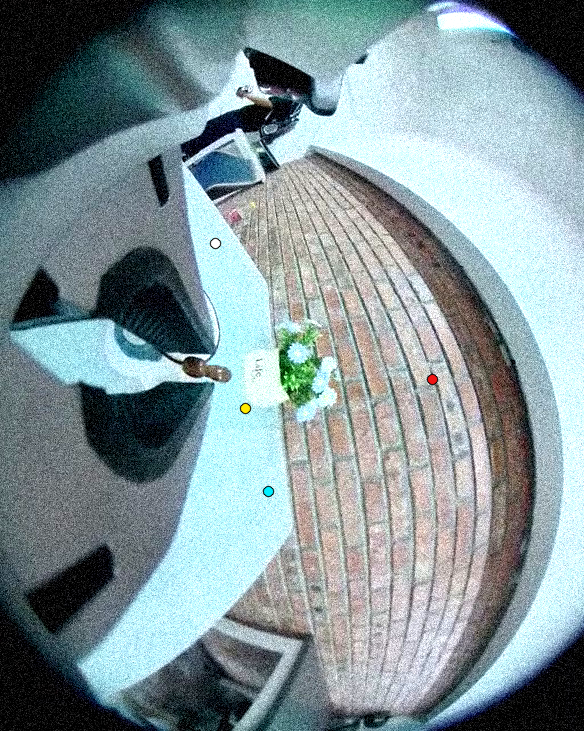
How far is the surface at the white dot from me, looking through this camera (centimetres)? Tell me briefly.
The depth is 33.3 cm.
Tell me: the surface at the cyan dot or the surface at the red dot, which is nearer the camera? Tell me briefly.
The nearer one is the surface at the cyan dot.
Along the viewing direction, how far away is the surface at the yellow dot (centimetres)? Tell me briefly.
32.8 cm or so.
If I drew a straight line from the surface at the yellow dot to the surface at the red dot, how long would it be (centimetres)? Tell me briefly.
It's about 45.3 cm.
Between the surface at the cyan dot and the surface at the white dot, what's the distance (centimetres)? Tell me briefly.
I get 57.1 cm.
